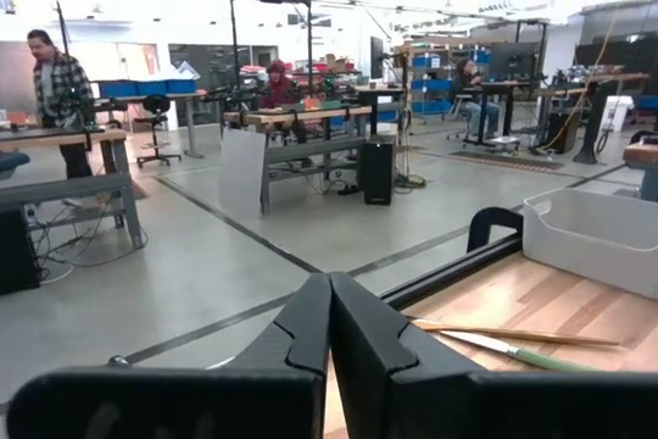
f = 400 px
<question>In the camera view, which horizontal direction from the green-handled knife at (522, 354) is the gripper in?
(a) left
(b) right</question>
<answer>(a)</answer>
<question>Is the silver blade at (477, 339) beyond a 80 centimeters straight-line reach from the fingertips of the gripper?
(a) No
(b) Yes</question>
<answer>(a)</answer>
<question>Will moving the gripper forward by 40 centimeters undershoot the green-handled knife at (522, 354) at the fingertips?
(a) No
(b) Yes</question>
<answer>(a)</answer>
